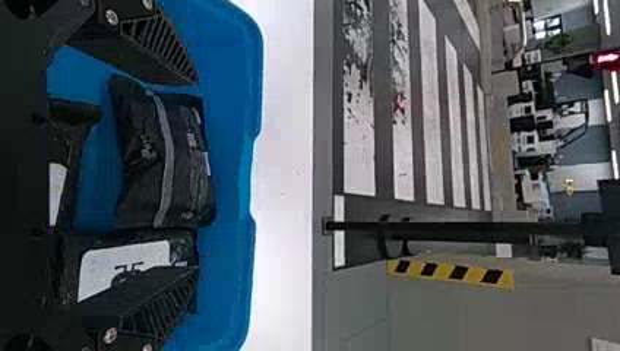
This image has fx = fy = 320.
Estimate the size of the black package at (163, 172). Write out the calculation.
Physical size ≈ 12.4 cm
Edges: (160, 93), (166, 226)
Apparent size = √((166 - 160)² + (226 - 93)²) = 133 px
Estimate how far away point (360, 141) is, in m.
2.201
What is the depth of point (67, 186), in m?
0.225
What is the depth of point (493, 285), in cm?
188.7
